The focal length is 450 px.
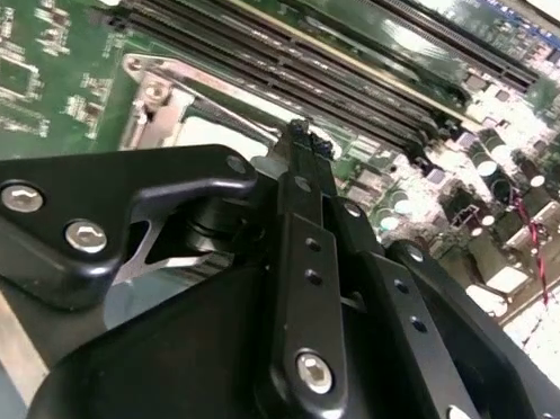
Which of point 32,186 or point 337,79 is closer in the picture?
point 32,186

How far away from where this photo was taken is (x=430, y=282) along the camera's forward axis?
0.108m

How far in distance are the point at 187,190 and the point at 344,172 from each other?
5.06 inches

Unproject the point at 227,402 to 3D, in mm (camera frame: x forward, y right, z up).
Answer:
(62, -7, -26)

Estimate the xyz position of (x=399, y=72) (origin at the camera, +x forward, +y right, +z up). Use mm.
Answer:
(169, 46, 52)

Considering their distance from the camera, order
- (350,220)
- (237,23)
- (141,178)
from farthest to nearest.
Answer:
(237,23)
(350,220)
(141,178)

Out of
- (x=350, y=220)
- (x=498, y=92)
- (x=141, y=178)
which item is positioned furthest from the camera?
(x=498, y=92)

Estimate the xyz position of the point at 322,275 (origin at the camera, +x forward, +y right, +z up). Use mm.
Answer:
(85, 8, -12)

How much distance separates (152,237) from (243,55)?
10.5 centimetres

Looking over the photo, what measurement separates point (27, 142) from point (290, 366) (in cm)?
19.3

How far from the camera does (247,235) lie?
0.113m

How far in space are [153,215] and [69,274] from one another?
0.029m

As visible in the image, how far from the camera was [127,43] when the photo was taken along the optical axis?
0.175 metres

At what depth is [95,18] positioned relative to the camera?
0.496 feet

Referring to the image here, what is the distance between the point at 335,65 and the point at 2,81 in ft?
0.466

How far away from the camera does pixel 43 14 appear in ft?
0.549

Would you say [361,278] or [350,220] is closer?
[361,278]

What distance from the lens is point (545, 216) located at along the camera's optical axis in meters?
0.213

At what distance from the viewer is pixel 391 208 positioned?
22.7 centimetres

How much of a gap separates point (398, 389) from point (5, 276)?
65 millimetres

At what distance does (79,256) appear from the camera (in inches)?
2.66

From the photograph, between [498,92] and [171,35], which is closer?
[171,35]

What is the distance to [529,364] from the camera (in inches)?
3.62
